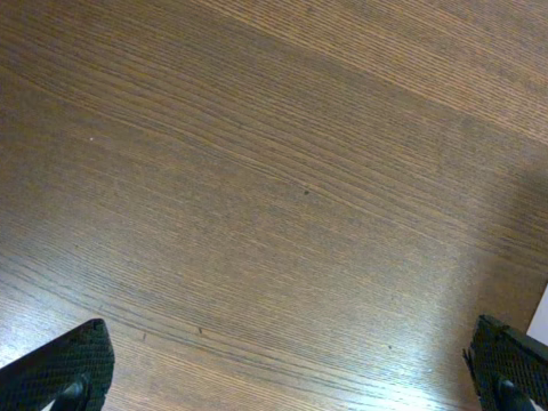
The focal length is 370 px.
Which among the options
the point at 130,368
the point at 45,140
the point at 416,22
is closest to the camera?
the point at 416,22

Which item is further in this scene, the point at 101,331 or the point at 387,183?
the point at 387,183

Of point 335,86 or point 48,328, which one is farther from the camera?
point 48,328

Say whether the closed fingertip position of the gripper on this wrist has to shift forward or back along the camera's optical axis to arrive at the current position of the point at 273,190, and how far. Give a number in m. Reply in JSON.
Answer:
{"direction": "forward", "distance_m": 0.209}

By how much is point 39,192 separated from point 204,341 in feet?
0.607

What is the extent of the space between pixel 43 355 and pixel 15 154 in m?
0.295

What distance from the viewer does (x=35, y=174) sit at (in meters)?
0.311

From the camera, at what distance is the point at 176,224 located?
31.1 centimetres

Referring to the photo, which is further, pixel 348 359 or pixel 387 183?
pixel 348 359

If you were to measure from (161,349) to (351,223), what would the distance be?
196 millimetres

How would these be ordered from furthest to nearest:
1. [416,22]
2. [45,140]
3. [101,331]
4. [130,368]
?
[130,368] > [45,140] > [416,22] > [101,331]

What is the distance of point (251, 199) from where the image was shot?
0.306 meters

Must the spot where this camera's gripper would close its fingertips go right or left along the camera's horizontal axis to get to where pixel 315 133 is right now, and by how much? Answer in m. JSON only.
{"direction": "right", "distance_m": 0.029}

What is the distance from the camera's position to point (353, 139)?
29.6 cm

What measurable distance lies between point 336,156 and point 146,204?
0.524 feet

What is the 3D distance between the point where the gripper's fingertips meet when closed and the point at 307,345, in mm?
242

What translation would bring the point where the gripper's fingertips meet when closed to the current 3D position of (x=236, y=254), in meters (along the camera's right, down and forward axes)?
(-0.035, 0.007, 0.217)

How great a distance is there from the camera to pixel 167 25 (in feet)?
0.959

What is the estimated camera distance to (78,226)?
0.315 metres

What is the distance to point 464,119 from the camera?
11.43 inches

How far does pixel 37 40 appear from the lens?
29.8cm

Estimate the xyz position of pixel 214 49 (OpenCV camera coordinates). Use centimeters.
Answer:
(-4.7, -12.2, 29.3)

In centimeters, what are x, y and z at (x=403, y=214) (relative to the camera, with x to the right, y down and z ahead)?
(10.8, 0.7, 30.2)

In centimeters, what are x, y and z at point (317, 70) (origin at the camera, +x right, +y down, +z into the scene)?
(3.5, -10.7, 29.1)

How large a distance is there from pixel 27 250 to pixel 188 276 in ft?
0.447

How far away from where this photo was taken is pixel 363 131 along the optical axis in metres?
0.295

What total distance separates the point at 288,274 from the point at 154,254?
4.44 inches
